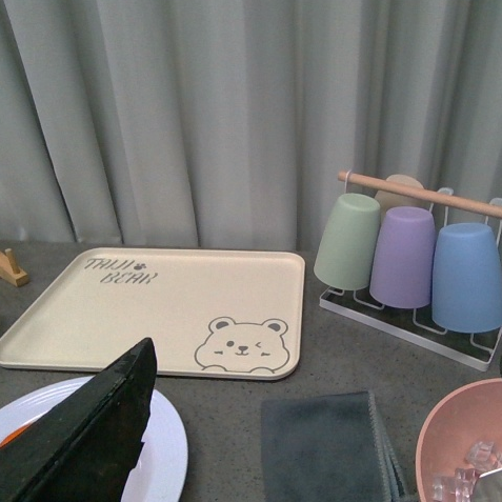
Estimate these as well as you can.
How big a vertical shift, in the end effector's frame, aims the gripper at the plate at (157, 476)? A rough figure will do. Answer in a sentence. The vertical component of the plate at (157, 476)'s offset from the gripper axis, in the wrist image, is 11 inches down.
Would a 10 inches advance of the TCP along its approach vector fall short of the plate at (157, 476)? No.
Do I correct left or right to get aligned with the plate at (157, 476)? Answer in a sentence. In this image, the plate at (157, 476) sits on the gripper's left.
